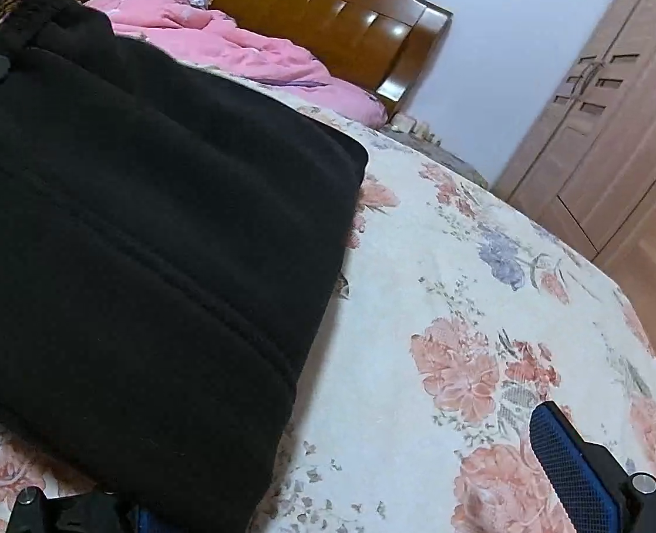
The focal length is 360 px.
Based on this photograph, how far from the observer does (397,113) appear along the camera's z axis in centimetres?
160.3

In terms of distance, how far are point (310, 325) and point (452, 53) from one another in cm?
176.2

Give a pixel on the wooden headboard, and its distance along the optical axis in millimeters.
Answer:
[333,12], 1392 millimeters

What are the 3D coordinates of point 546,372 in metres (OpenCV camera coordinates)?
(0.153, 0.073, 0.215)

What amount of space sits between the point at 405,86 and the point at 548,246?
4.423 ft

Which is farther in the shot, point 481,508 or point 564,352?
point 564,352

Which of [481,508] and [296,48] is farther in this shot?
[296,48]

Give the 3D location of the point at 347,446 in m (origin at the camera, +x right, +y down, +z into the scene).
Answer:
(0.006, 0.073, 0.134)

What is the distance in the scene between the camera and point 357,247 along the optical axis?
247mm

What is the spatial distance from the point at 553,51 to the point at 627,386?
5.561 ft

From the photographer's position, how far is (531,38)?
1256 mm

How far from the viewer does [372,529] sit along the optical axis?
10.8 cm

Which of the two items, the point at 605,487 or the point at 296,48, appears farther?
the point at 296,48

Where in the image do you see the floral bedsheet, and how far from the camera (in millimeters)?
[439,282], 251 millimeters

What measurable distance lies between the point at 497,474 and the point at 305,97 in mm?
1095

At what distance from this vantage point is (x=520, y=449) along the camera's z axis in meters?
0.16

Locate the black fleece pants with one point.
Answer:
(134,247)

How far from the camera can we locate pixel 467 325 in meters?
0.23

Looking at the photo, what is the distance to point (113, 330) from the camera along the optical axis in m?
0.08

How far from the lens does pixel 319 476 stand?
0.12 meters
